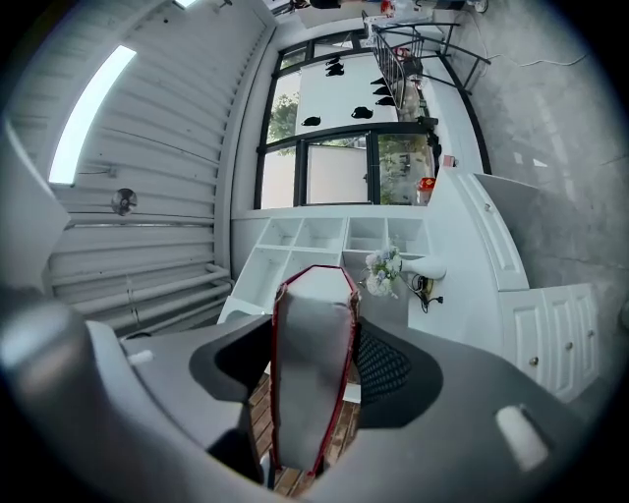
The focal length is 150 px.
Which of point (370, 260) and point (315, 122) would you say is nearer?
point (370, 260)

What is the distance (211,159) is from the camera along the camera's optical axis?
153.4 cm

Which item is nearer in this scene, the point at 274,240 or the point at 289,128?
the point at 274,240

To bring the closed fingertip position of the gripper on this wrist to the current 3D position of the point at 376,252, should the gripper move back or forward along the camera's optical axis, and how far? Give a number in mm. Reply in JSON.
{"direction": "forward", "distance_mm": 580}

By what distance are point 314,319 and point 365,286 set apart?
2.595 feet

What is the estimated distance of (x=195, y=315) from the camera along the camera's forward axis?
1.189 meters

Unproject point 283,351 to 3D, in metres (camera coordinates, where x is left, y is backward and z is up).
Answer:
(0.019, -0.077, -0.061)

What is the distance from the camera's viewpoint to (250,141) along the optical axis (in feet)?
5.597

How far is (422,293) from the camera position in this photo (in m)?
0.690

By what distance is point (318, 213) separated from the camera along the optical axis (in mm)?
1289

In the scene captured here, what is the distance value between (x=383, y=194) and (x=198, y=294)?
219.1cm

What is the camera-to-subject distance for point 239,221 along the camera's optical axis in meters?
1.700

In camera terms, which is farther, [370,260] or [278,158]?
[278,158]

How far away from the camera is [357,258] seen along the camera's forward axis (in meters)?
0.888

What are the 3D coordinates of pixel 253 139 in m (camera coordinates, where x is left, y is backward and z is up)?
(0.883, -1.746, 1.536)

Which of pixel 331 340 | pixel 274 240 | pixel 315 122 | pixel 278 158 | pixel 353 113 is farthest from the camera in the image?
pixel 278 158

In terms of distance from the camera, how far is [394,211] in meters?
0.942

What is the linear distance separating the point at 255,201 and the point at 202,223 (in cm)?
75.0

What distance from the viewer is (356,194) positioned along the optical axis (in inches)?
63.32

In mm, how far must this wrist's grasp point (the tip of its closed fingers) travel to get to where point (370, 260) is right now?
635

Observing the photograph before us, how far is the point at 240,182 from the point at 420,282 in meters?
2.095

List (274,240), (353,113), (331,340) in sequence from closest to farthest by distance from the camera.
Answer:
(331,340) < (274,240) < (353,113)

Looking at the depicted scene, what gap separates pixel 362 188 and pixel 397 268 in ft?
4.222

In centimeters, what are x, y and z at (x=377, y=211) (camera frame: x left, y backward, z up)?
(-45.1, -100.9, 26.2)

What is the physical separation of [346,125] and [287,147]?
81.4cm

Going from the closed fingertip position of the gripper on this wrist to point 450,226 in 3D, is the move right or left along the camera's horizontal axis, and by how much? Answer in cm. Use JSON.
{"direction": "right", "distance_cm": 58.5}

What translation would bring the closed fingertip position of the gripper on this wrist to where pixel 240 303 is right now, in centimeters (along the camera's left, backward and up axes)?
(44.8, -70.8, -28.2)
